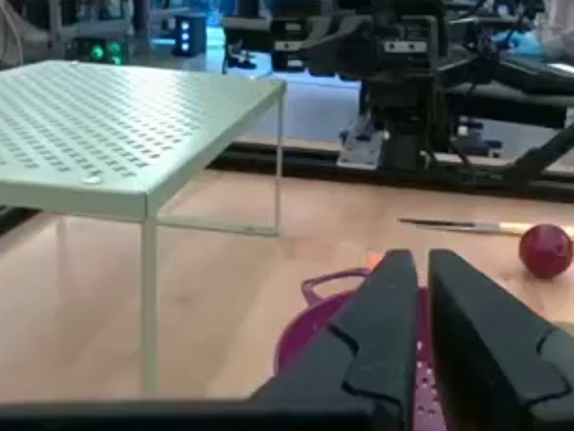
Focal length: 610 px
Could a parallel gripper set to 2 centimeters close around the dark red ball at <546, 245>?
no
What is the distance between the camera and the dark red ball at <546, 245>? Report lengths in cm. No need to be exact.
54
